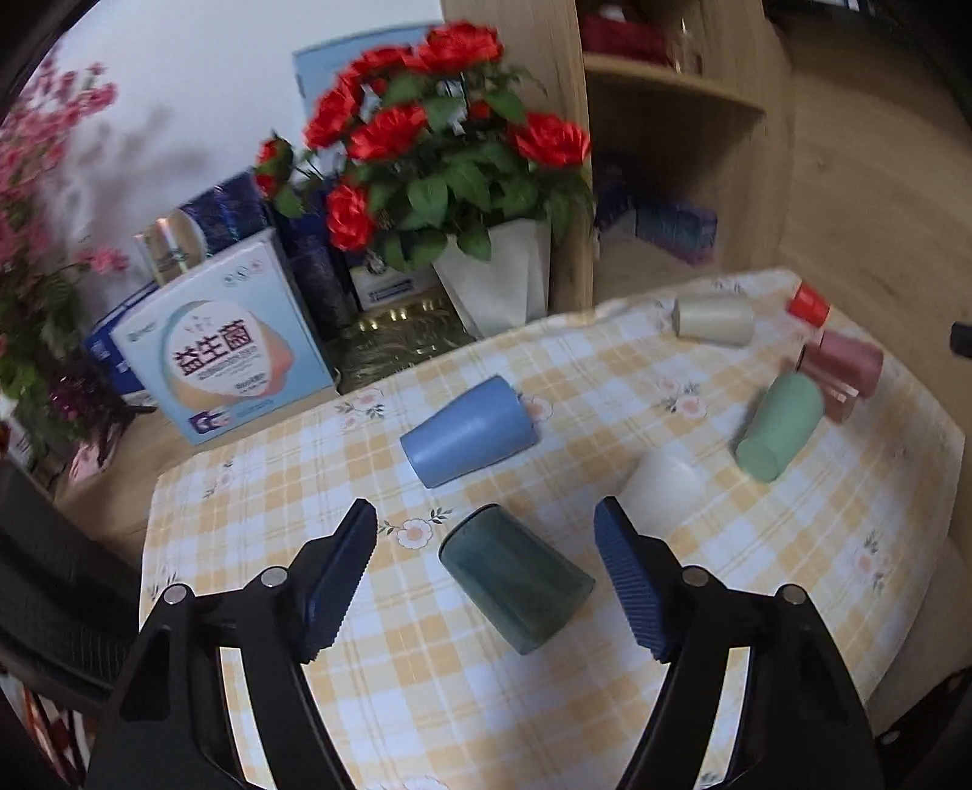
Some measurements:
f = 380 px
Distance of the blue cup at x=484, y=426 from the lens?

30.5 cm

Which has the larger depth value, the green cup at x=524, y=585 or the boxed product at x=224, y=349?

the boxed product

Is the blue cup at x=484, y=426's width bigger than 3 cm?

yes

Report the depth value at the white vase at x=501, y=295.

44.0 cm

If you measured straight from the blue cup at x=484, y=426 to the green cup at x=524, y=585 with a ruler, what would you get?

13.9 cm

